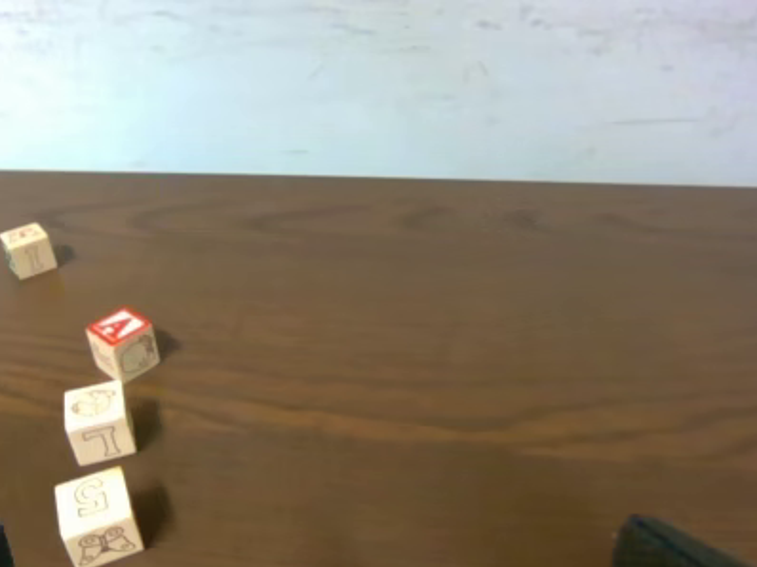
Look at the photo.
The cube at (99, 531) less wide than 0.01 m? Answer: No
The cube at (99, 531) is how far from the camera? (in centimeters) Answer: 26.3
